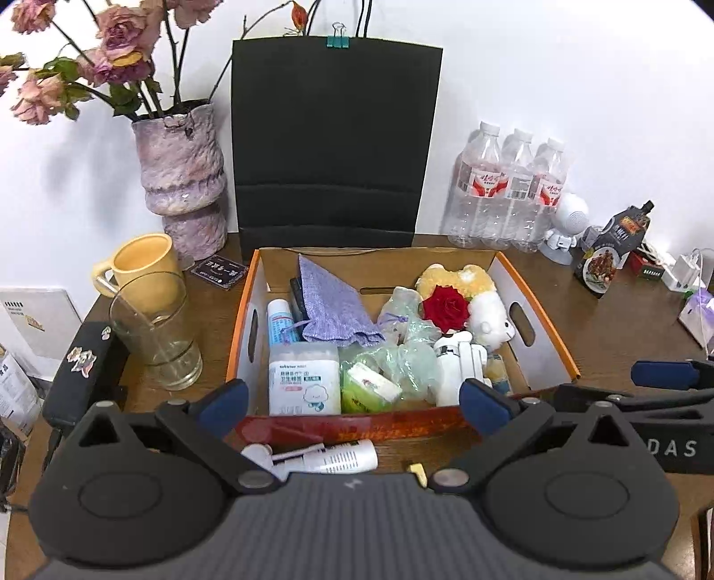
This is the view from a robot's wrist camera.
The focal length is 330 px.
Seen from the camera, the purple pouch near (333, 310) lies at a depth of 34.2 cm.
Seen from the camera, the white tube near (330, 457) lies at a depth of 25.3 cm.
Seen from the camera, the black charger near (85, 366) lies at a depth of 26.6 cm.
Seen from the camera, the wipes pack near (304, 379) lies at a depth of 28.0 cm.
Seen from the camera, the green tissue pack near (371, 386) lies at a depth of 26.3 cm.
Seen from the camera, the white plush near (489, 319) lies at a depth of 36.7 cm.
